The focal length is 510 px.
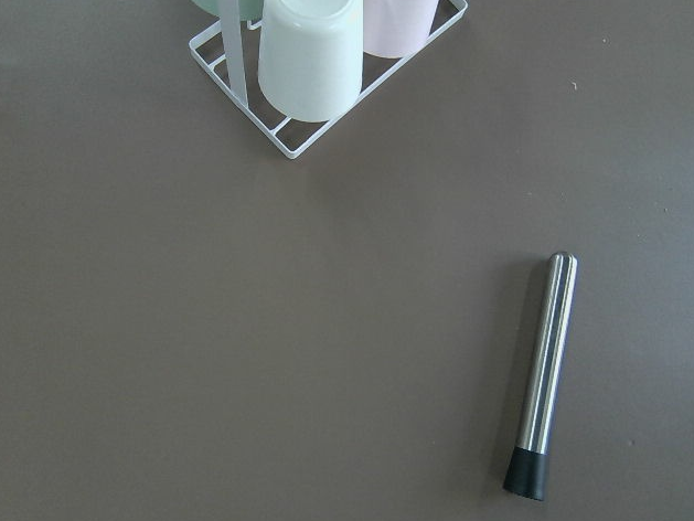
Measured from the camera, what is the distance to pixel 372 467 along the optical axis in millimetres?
413

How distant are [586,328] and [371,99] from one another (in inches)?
11.18

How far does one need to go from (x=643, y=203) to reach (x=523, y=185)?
0.401ft

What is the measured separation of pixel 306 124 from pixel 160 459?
0.987 feet

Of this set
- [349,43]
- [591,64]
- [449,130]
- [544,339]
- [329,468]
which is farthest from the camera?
[591,64]

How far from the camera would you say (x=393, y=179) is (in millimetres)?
460

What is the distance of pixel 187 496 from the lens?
391 mm

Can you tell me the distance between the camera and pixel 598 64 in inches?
20.16

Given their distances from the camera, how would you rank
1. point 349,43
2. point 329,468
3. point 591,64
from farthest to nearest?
point 591,64, point 329,468, point 349,43

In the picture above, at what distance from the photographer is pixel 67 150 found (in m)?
0.425

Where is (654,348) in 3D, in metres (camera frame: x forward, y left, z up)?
(0.467, -0.281, -0.080)

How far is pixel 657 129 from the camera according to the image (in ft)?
1.667

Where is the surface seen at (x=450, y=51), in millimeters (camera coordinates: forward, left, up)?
(491, -99, 200)

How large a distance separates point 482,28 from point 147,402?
0.454 metres

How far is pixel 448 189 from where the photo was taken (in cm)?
46.6

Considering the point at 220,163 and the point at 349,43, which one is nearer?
the point at 349,43

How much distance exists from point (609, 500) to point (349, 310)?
27.6 cm

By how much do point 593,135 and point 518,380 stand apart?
0.248 m

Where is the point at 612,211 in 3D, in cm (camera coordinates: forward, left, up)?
(48.5, -25.1, 4.6)

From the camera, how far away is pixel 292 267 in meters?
0.433

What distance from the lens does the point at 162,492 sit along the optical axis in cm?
38.9

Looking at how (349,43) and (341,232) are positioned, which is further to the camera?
(341,232)
